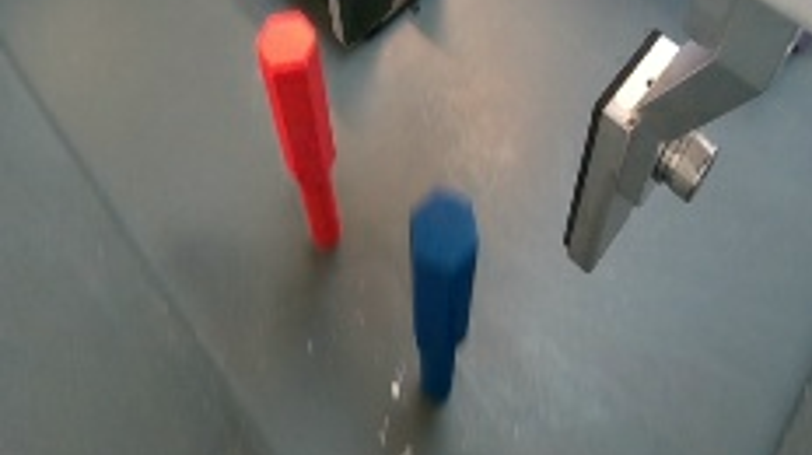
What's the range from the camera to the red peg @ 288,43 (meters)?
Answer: 0.202
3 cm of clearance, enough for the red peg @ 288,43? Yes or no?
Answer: yes
